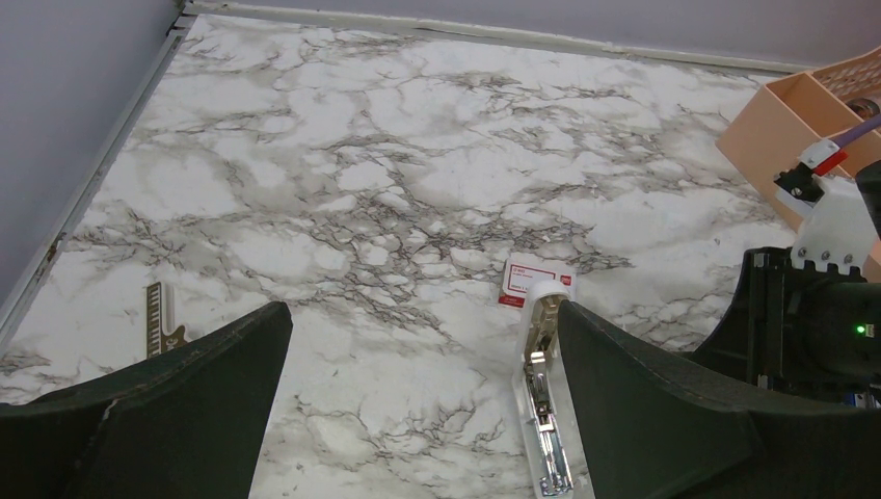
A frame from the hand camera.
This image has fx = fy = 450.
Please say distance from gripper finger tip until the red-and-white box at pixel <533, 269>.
11 inches.
